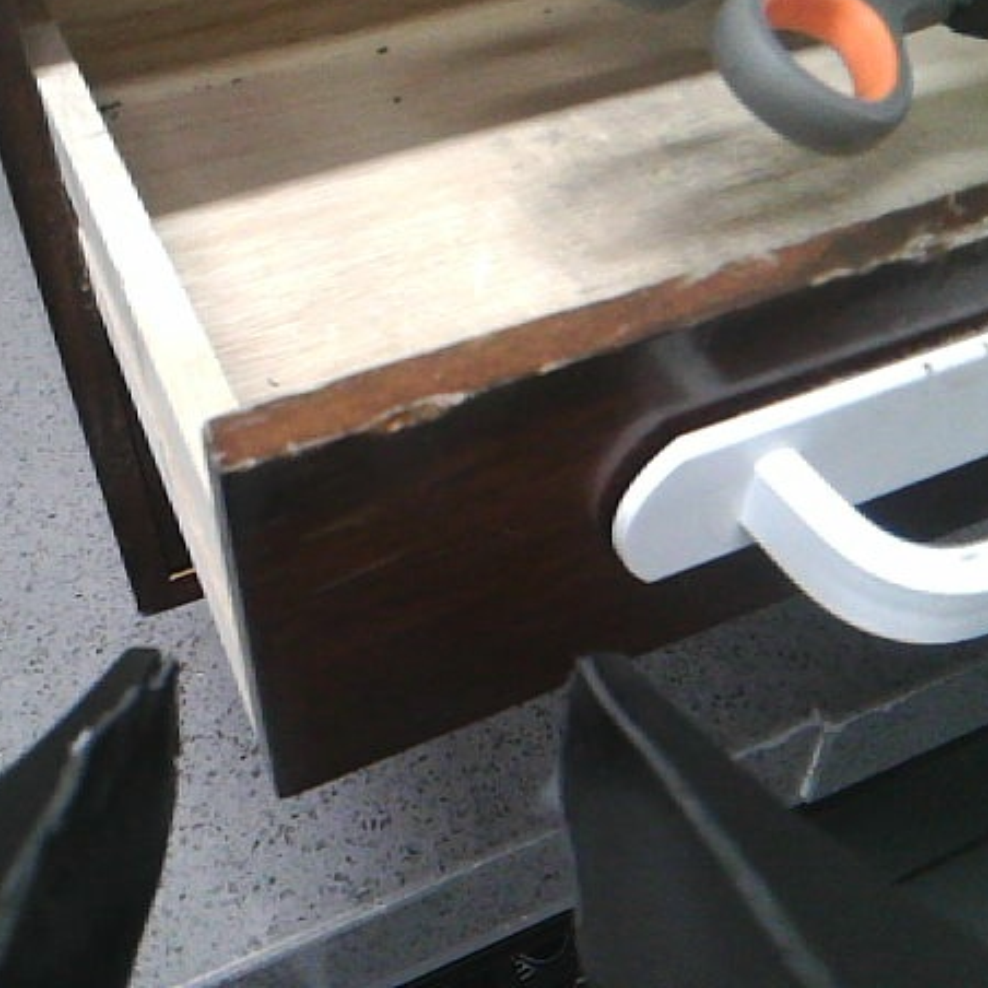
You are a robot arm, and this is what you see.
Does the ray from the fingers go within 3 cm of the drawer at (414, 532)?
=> Yes
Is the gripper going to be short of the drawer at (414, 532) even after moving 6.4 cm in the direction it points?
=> No
